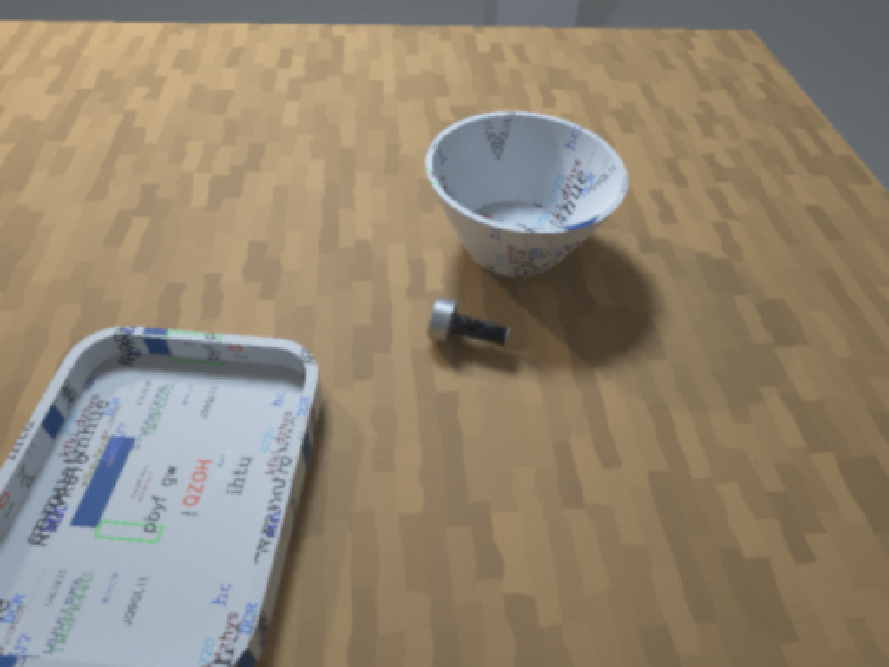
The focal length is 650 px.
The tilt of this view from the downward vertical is 41°.
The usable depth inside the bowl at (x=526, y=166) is 4.0 centimeters.
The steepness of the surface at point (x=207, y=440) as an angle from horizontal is 0°.
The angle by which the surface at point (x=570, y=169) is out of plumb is 25°.
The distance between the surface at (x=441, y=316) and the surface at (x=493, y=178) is 10.1 centimeters.
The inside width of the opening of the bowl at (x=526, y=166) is 8.6 centimeters.
